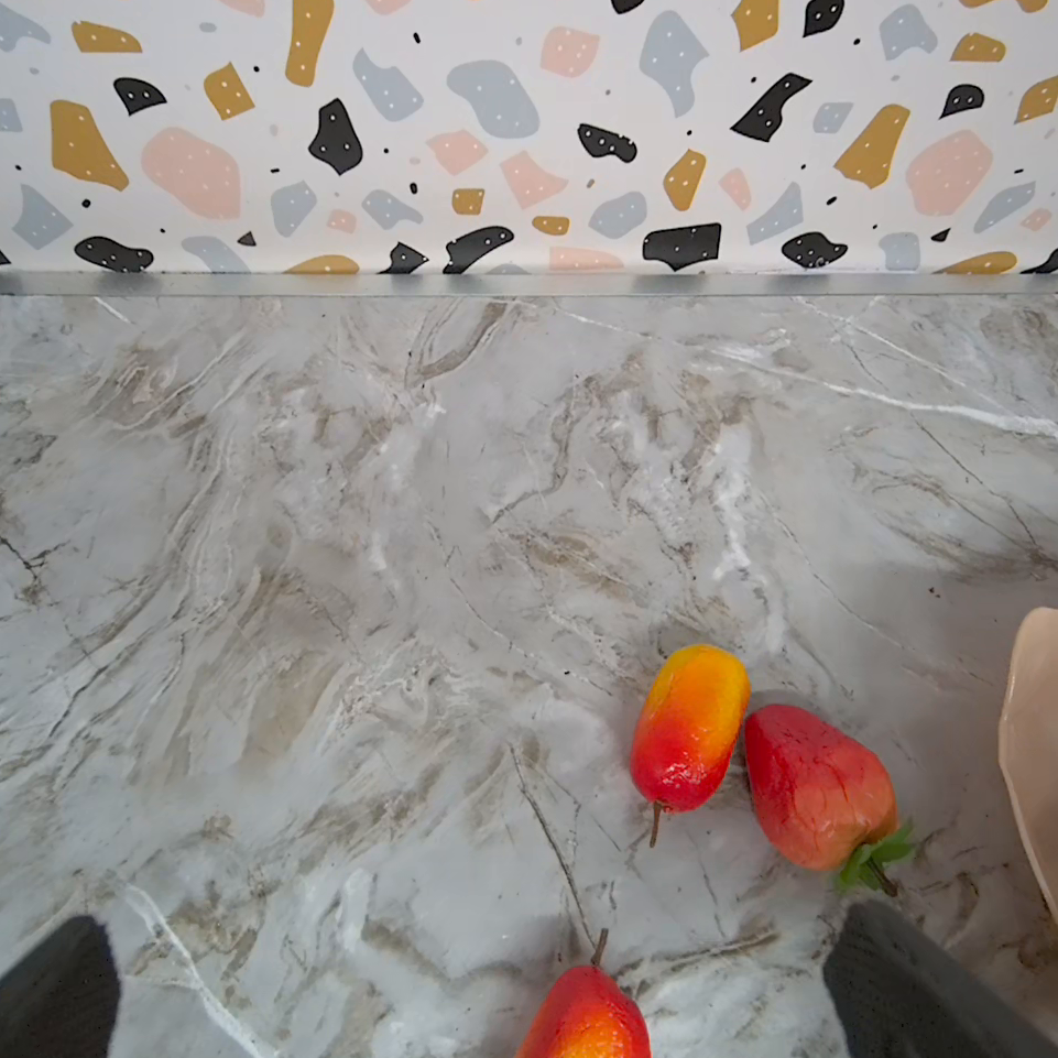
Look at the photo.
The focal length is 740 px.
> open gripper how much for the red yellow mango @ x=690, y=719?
That'd be about 1.7 inches.
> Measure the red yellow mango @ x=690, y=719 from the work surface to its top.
I'd say 1.6 inches.
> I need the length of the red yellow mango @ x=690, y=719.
Best guess, 2.9 inches.
